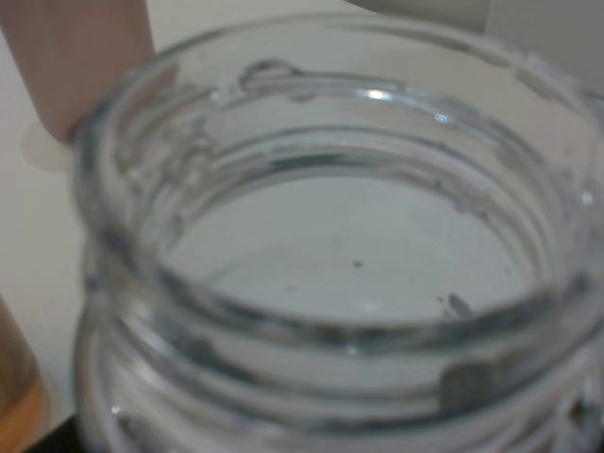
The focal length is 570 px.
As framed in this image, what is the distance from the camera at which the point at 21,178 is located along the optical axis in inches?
12.23

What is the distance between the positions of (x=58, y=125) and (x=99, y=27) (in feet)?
0.215

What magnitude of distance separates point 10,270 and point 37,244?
0.017 m

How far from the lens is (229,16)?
1.455 ft

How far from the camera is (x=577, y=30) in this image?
0.365 m

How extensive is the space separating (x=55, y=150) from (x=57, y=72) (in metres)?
0.052

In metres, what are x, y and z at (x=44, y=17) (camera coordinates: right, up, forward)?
(-0.121, 0.098, 0.270)

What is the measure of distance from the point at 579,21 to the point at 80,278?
328 mm

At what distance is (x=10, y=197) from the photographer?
0.992 feet

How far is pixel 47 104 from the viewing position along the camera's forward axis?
307 millimetres

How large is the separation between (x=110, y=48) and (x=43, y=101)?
0.167ft

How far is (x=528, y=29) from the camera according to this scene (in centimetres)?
38.9

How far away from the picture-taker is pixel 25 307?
0.854 ft

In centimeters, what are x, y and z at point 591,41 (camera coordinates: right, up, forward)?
(17.9, 11.6, 36.2)

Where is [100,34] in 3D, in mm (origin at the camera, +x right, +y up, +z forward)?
(-99, 93, 281)

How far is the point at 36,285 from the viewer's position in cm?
26.8

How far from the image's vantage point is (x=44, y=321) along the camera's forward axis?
0.838 ft
